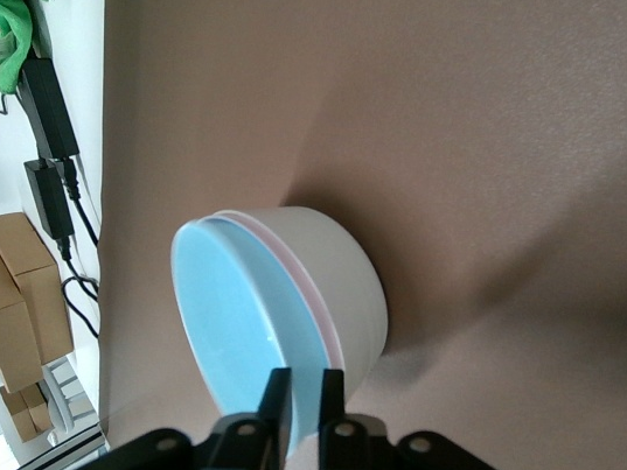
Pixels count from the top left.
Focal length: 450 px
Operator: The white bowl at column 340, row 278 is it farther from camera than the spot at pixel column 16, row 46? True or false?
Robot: false
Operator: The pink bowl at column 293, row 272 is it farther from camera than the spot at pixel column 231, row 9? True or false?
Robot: false
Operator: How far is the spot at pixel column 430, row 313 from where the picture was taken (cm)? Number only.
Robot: 21.0
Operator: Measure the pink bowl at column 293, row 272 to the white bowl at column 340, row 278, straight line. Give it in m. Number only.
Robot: 0.026
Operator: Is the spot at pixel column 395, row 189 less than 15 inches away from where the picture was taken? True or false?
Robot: true
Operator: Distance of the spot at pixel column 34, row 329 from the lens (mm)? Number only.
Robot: 903
